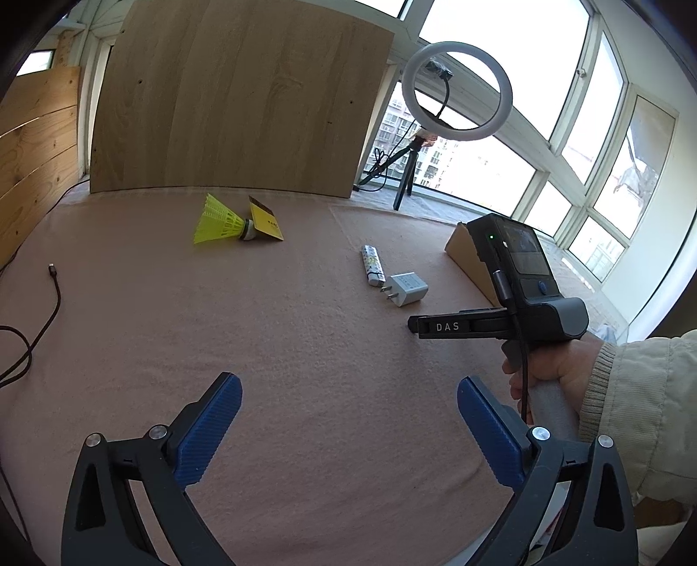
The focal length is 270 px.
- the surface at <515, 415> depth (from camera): 7.2 centimetres
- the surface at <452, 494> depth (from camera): 15.6 centimetres
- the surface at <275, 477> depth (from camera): 13.9 centimetres
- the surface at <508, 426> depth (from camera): 6.8 centimetres
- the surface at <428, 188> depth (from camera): 81.6 centimetres
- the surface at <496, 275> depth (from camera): 17.7 centimetres
